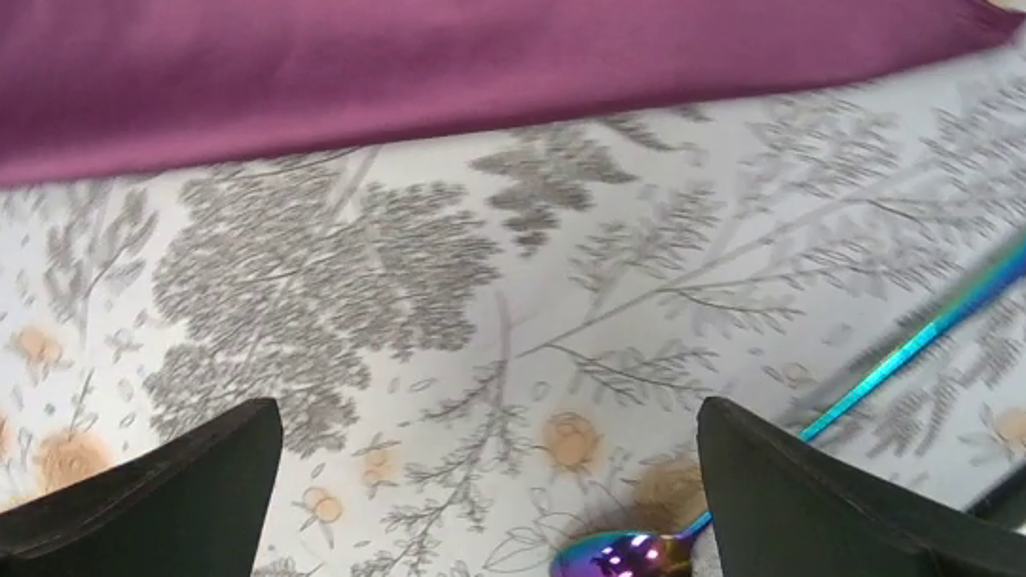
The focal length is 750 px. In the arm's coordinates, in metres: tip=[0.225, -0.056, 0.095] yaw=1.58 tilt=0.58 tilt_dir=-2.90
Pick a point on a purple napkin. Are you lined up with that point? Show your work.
Purple napkin: pixel (99, 14)
Spot straight below the gripper: (532, 297)
Offset right in the image ≈ -0.129 m
Offset up in the image ≈ 0.084 m
Image right, in the arm's axes = (cos(yaw), sin(yaw)) = (cos(1.58), sin(1.58)) = (-0.009, 1.000)
Image up, in the arm's axes = (-sin(yaw), cos(yaw)) = (-1.000, -0.009)
Move = offset right × image right + offset up × image up = -0.129 × (-0.009, 1.000) + 0.084 × (-1.000, -0.009) = (-0.083, -0.130) m
New position = tip + move = (0.225, -0.056) + (-0.083, -0.130) = (0.142, -0.186) m
Length of the move = √((-0.083)² + (-0.130)²) = 0.154 m
Lined up (within 0.02 m)? 0.154 ≥ 0.02, so no
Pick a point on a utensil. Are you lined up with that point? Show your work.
Utensil: pixel (621, 574)
Spot straight below the gripper: (532, 297)
Offset right in the image ≈ 0.032 m
Offset up in the image ≈ -0.090 m
Image right, in the arm's axes = (cos(yaw), sin(yaw)) = (cos(1.58), sin(1.58)) = (-0.009, 1.000)
Image up, in the arm's axes = (-sin(yaw), cos(yaw)) = (-1.000, -0.009)
Move = offset right × image right + offset up × image up = 0.032 × (-0.009, 1.000) + (-0.090) × (-1.000, -0.009) = (0.090, 0.033) m
New position = tip + move = (0.225, -0.056) + (0.090, 0.033) = (0.315, -0.023) m
Length of the move = √(0.090² + 0.033²) = 0.096 m
Lined up (within 0.02 m)? 0.096 ≥ 0.02, so no
